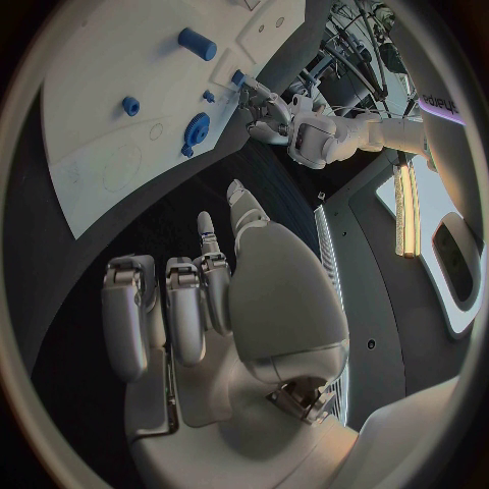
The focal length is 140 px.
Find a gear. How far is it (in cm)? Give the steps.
Pixel: (196, 131)
Opposite edges: (187, 143), (207, 116)
Size in pixels = √((207 - 187)² + (143 - 116)²) = 34 px
True size ≈ 5.5 cm
Depth = focal length × true size / size in pixels = 140 × 5.5 / 34 = 22.6 cm
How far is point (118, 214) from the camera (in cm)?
19.5
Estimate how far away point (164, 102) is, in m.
0.12
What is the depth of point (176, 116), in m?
0.16
